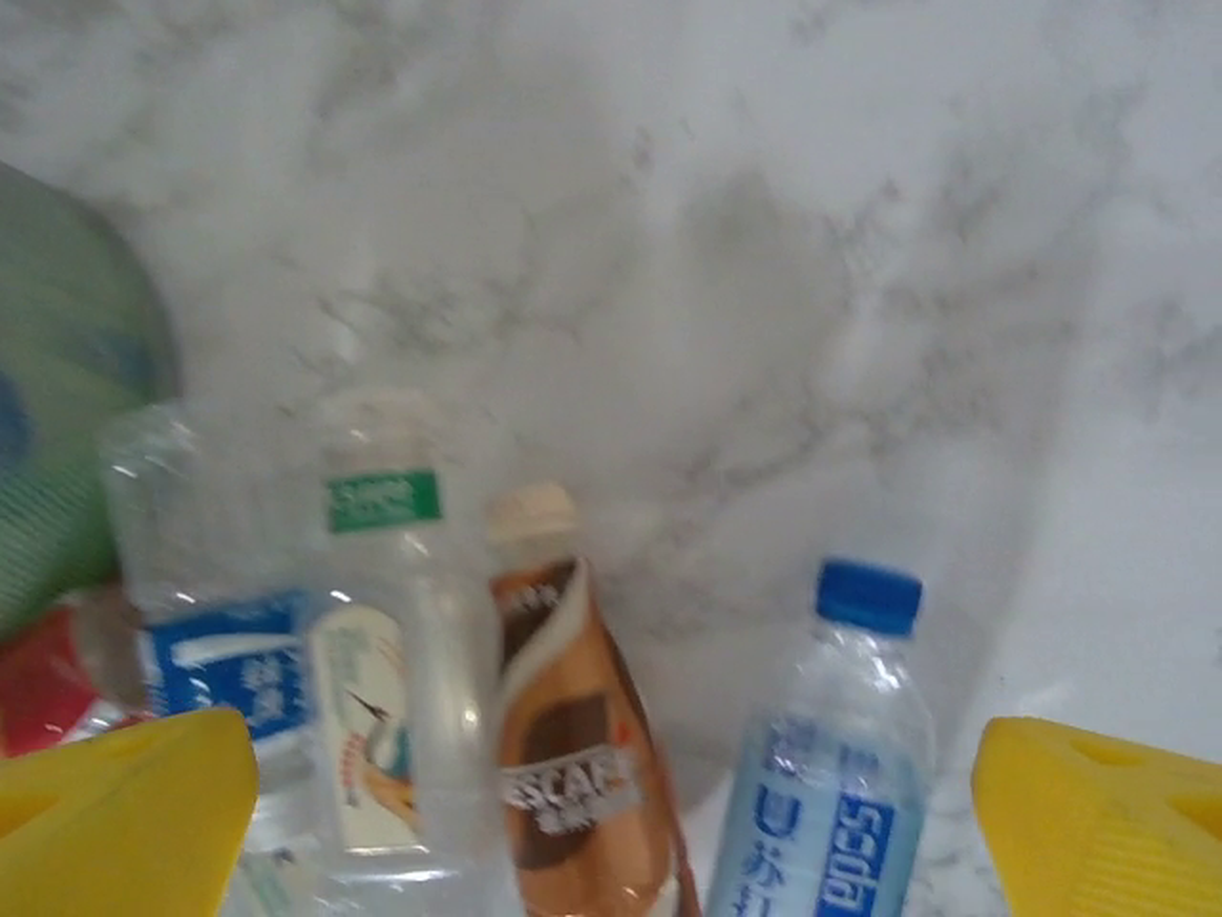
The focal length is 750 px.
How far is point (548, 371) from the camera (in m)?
0.291
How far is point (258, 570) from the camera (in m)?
0.276
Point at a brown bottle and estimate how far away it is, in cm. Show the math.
Position in the image: (592, 820)
Edge pixels: (502, 726), (636, 695)
Size in pixels = √((636 - 502)² + (726 - 695)²) = 138 px
Physical size ≈ 4.5 cm
Depth = focal length · physical size / size in pixels = 750 · 4.5 / 138 = 24.5 cm
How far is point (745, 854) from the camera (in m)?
0.226
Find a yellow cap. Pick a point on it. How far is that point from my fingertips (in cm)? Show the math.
Where the fingertips would meet: at (615, 754), depth ≈ 9.3 cm
Yellow cap: at (531, 511), depth ≈ 27.0 cm
Ahead = object depth - fingertip depth = 27.0 - 9.3 = 17.7 cm
Right of the fingertips ≈ -2.9 cm
Down from the fingertips ≈ -1.9 cm
Distance = √(ahead² + right² + down²) = √(17.7² + (-2.9)² + (-1.9)²) = 18.0 cm
